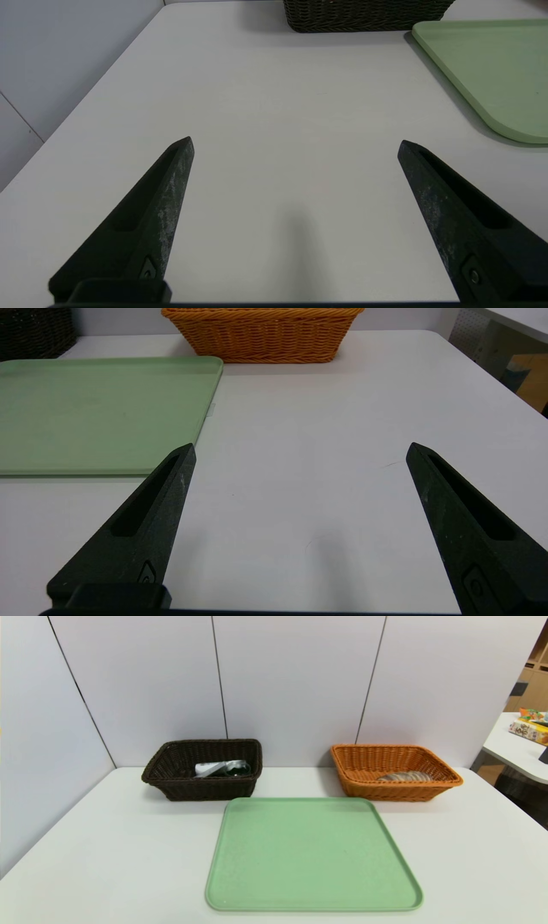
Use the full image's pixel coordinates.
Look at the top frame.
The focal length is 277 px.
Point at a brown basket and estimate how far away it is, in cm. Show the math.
Position in the image: (364, 17)
Edge pixels: (286, 16), (443, 16)
Span in the image = 443 − 286 = 157 px
Actual span ≈ 23.7 cm
Distance = focal length × actual span ÷ span in the image = 277 × 23.7 ÷ 157 = 41.8 cm
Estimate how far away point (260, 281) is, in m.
0.164
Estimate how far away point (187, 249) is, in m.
0.180
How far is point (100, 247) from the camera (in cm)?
6.8
